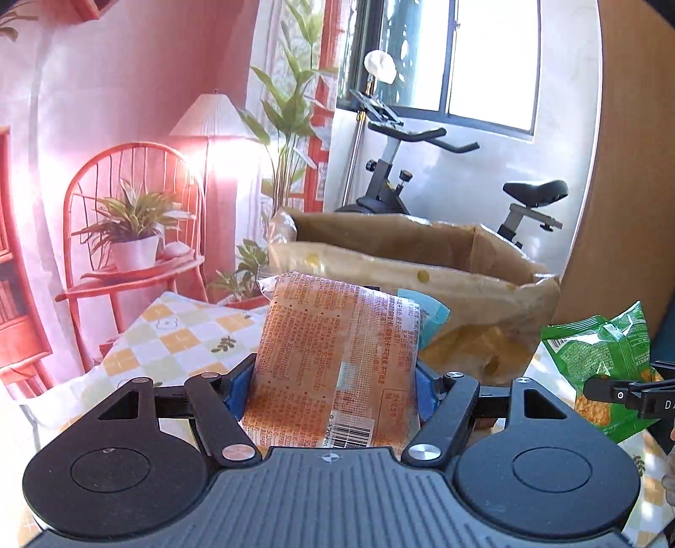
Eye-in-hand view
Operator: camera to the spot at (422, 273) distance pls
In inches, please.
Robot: The estimated depth of the spot at (422, 273) from the camera is 9.5 in.
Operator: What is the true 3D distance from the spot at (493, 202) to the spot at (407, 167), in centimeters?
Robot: The spot at (407, 167) lies at a distance from the spot at (493, 202) of about 46.6 cm.
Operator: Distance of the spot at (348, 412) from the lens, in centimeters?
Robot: Relative to the camera, the spot at (348, 412) sits at a depth of 11.8 cm.
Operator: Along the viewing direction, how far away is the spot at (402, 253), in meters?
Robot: The spot at (402, 253) sits 0.440 m from the camera.
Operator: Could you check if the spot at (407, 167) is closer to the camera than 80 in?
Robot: Yep
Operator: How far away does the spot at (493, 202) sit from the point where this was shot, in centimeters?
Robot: Relative to the camera, the spot at (493, 202) sits at a depth of 118.8 cm.
